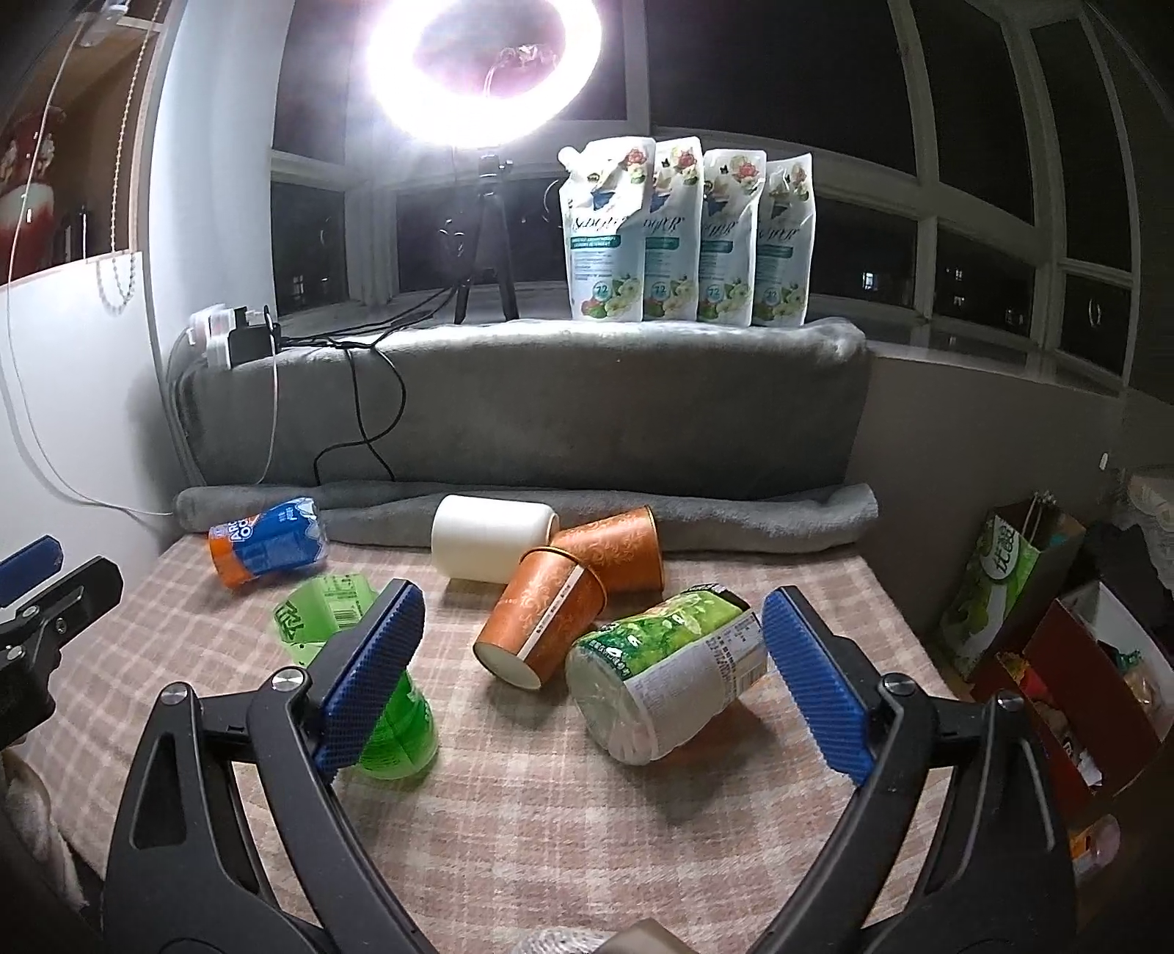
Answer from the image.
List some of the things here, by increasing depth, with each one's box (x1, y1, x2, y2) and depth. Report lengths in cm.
- green plastic bottle: [274, 574, 438, 780], 19.4 cm
- white cylindrical container: [565, 585, 768, 765], 19.4 cm
- orange paper cup: [473, 547, 606, 691], 28.2 cm
- orange paper cup: [551, 506, 664, 594], 33.5 cm
- white cylindrical container: [431, 495, 559, 583], 34.7 cm
- black tripod: [454, 155, 519, 325], 42.3 cm
- white detergent refill pouch: [698, 149, 766, 327], 43.2 cm
- white detergent refill pouch: [558, 136, 655, 321], 44.4 cm
- white detergent refill pouch: [752, 154, 816, 327], 44.8 cm
- white detergent refill pouch: [643, 137, 704, 321], 45.0 cm

